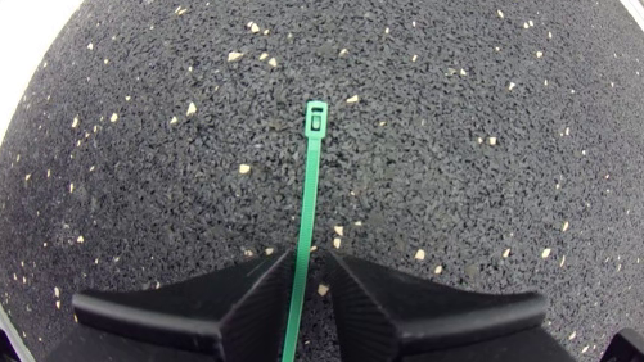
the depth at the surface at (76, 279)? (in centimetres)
11.5 cm
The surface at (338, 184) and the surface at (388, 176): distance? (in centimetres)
2.1 cm
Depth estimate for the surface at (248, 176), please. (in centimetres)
11.9 cm
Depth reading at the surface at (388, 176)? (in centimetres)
11.8 cm
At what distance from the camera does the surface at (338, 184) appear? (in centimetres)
11.8 cm
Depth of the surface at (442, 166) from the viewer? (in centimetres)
11.8 cm
